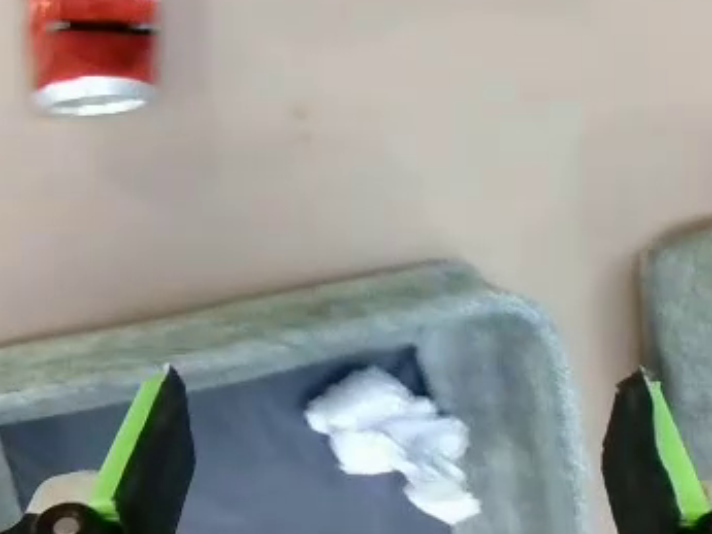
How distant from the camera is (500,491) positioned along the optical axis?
0.351 metres

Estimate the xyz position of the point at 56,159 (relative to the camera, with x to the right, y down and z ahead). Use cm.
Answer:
(-13.7, -4.7, 32.2)

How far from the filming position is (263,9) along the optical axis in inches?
12.99

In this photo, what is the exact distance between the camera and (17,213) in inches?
12.64

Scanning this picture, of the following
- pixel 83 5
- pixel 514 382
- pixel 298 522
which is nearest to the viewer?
pixel 83 5

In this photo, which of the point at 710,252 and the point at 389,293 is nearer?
the point at 389,293

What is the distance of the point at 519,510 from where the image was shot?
340mm

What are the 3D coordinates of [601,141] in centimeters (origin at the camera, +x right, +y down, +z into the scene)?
(12.4, -6.2, 36.0)

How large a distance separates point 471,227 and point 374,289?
0.218ft

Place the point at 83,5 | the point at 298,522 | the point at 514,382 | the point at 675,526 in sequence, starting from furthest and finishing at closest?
the point at 298,522
the point at 514,382
the point at 83,5
the point at 675,526

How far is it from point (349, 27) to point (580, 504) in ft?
0.764

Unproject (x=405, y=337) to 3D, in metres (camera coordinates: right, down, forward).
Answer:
(0.022, 0.032, 0.340)

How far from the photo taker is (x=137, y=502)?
0.114 meters

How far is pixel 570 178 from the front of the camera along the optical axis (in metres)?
0.359

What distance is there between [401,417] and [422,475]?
2.8 centimetres

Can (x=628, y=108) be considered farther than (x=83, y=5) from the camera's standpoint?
Yes

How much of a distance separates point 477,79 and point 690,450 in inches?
8.38

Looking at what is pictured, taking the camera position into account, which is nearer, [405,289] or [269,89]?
[405,289]

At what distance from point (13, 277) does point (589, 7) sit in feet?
1.022

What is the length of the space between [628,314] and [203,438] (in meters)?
0.220

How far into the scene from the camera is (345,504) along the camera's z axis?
0.350 meters

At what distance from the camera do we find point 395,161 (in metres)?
0.345

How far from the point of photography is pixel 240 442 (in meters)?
0.339
